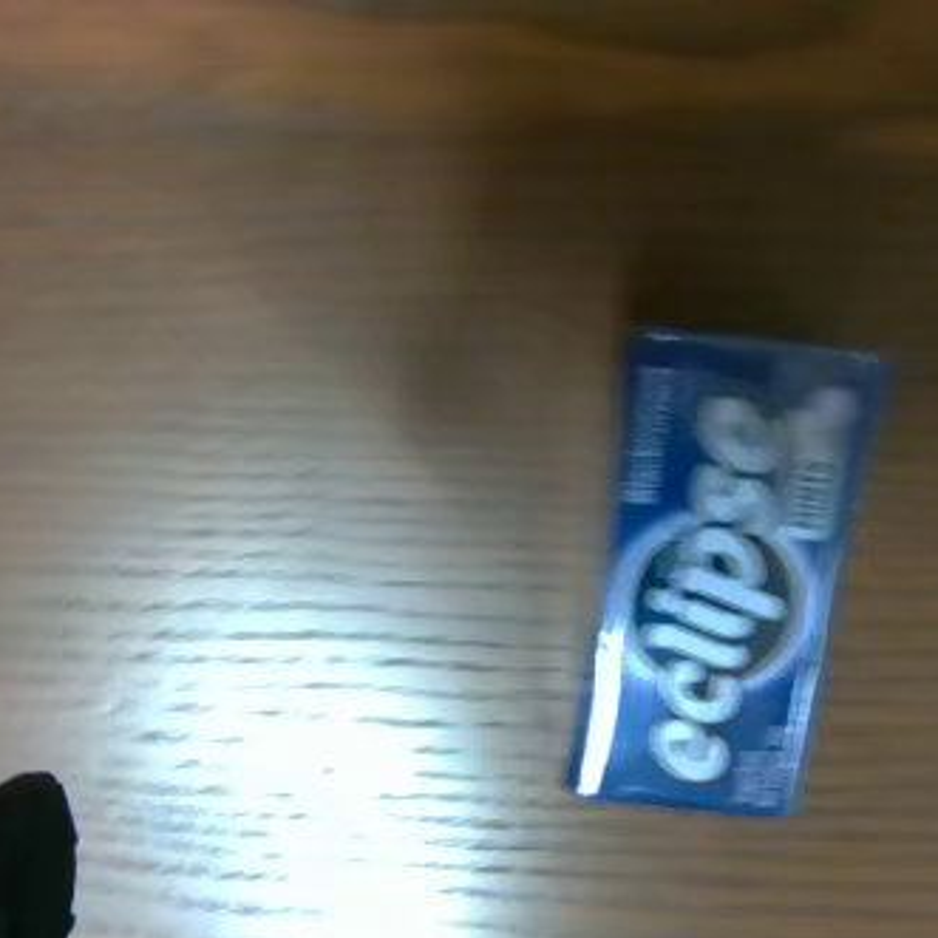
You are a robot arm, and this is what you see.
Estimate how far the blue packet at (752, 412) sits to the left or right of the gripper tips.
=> 3.5 cm right.
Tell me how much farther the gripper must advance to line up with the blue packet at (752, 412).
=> Something like 5.5 cm.
